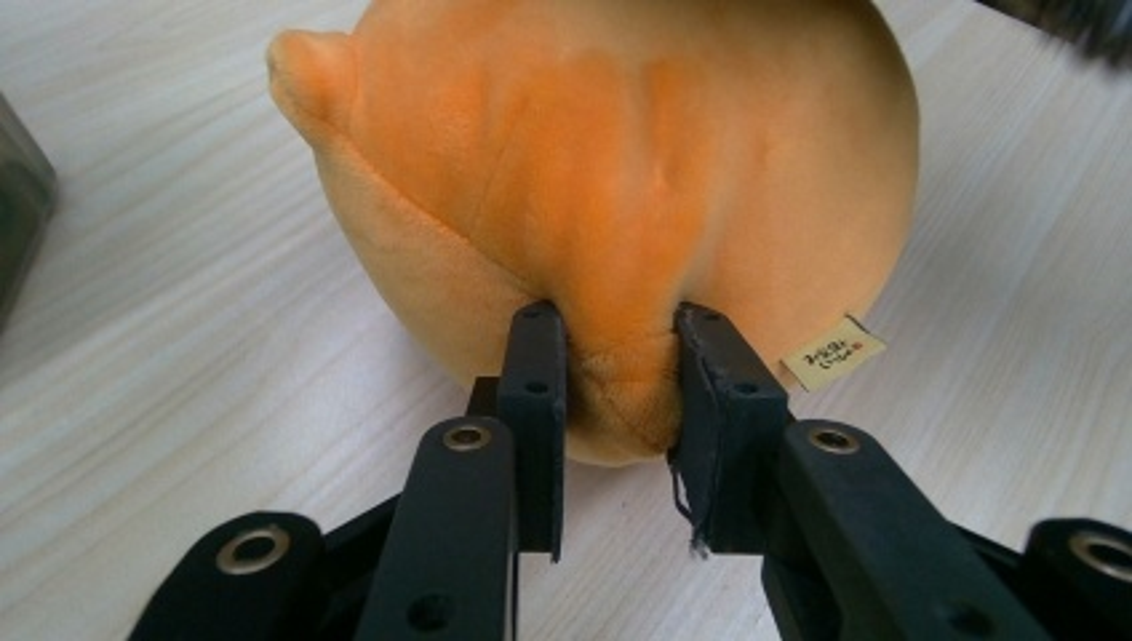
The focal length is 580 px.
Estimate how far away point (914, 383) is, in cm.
18.0
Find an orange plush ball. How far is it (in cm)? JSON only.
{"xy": [628, 172], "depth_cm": 10.5}
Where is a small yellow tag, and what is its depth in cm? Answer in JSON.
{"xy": [831, 353], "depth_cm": 11.5}
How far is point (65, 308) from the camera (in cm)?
16.9
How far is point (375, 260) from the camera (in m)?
0.101
